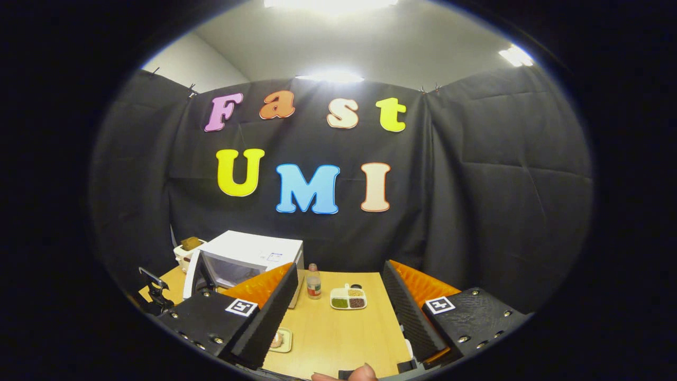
Input: Of the surface at (415,246) and the small bottle located at (313,282), which one is farther from the camera?
Output: the surface at (415,246)
Input: Give me the range from the camera to the surface at (264,298).
Output: about 83 millimetres
Input: What is the depth value of the surface at (365,279)?
Output: about 759 millimetres
Input: Quick one: depth of the microwave located at (248,256)?
Output: about 519 millimetres
Input: Guess how far the surface at (265,221) is from the lens.
Output: about 885 millimetres
Input: What depth would a depth sensor at the camera report for the surface at (325,101)?
Output: about 881 millimetres
Input: Estimate depth: the surface at (294,78).
Output: about 844 millimetres
Input: So how far away from us is the surface at (220,121) in this picture?
Output: about 789 millimetres
